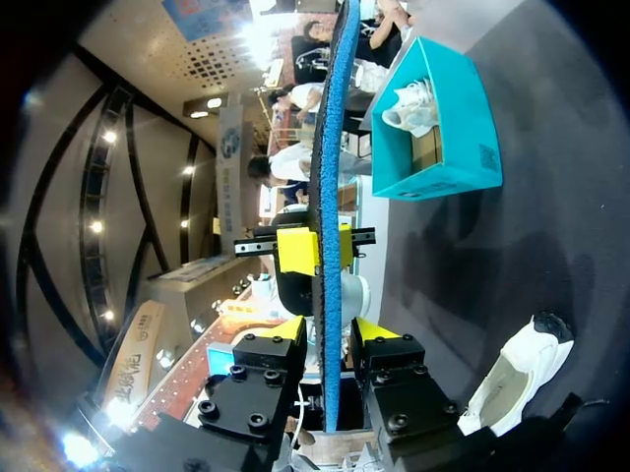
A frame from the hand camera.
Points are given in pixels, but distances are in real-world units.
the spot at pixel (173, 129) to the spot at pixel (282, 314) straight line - 697 cm.
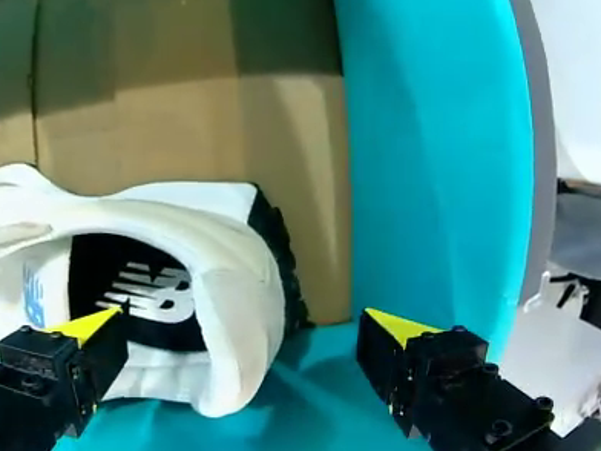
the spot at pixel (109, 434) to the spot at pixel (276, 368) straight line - 9 cm.
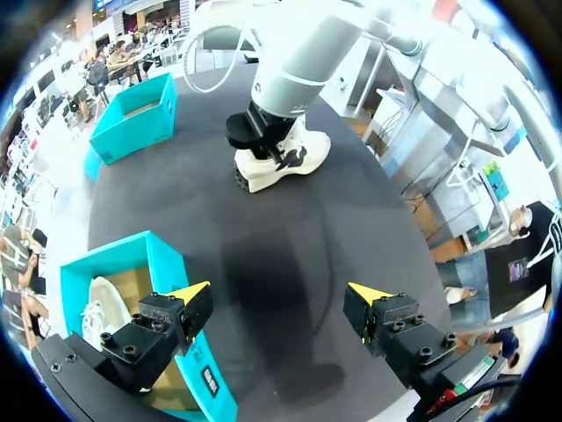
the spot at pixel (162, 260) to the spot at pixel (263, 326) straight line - 22 cm.
